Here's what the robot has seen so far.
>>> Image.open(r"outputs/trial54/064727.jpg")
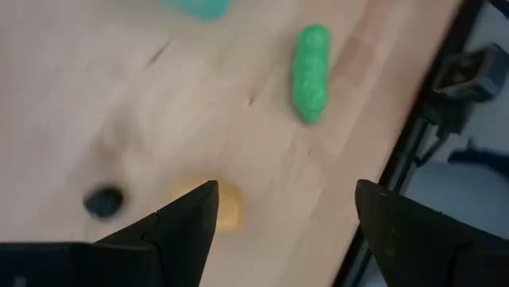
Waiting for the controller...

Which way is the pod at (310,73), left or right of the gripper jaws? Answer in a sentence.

That's right.

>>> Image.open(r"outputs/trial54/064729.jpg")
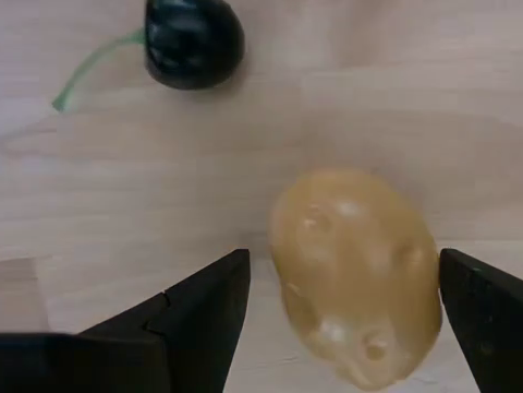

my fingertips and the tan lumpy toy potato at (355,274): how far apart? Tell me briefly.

Approximately 1.1 in.

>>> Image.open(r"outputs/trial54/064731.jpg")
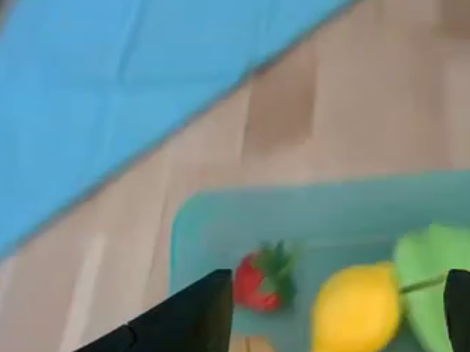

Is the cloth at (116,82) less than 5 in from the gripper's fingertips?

Nope

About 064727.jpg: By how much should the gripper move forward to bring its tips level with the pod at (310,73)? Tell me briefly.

Estimated 4.8 in.

